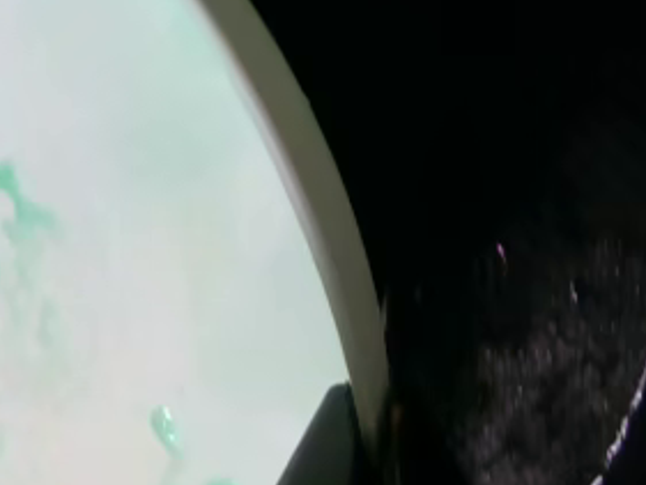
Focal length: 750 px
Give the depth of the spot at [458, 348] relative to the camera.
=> 0.172 m.
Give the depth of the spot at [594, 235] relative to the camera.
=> 0.157 m.
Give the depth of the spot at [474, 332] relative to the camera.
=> 0.170 m.
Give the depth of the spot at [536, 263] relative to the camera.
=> 0.162 m.
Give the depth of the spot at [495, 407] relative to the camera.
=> 0.175 m.
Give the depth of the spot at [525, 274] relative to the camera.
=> 0.163 m.
